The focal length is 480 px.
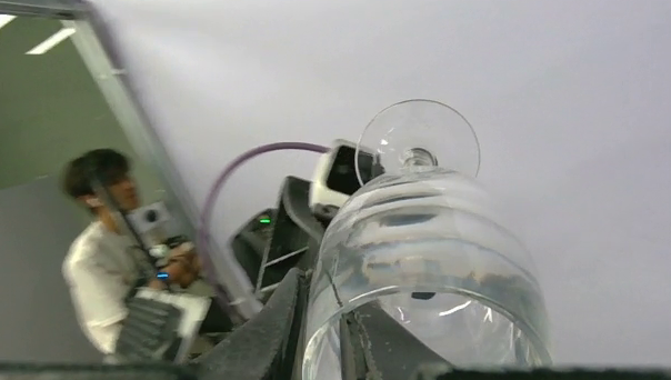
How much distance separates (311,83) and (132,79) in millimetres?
300

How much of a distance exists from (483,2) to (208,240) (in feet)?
1.83

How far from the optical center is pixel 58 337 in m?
2.01

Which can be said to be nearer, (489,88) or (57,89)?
(489,88)

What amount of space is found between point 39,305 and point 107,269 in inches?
31.63

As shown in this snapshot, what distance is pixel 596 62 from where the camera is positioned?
64.4 cm

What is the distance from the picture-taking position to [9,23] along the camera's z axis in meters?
2.43

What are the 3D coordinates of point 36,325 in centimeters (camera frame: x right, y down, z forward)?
(-126.0, 56.7, 194.8)

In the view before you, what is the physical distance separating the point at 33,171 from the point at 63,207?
437mm

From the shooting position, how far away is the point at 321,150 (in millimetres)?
749

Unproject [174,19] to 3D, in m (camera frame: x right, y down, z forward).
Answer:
(-0.246, -0.260, 0.745)

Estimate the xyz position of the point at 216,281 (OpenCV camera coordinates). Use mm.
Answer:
(-208, 160, 823)

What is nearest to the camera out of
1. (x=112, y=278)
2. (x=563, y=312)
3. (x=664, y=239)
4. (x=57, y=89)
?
(x=664, y=239)

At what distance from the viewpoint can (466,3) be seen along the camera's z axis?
65.8 centimetres

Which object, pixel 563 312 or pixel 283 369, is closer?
pixel 283 369

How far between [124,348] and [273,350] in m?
0.87

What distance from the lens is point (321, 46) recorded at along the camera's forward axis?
71.1 centimetres

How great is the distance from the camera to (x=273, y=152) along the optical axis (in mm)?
769

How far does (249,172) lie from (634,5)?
58.0 centimetres

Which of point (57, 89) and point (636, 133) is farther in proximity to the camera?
point (57, 89)

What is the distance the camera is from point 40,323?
1966 millimetres

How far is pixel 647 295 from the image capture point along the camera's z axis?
2.327 feet

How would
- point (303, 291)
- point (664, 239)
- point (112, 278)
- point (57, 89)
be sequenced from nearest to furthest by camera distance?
point (303, 291), point (664, 239), point (112, 278), point (57, 89)
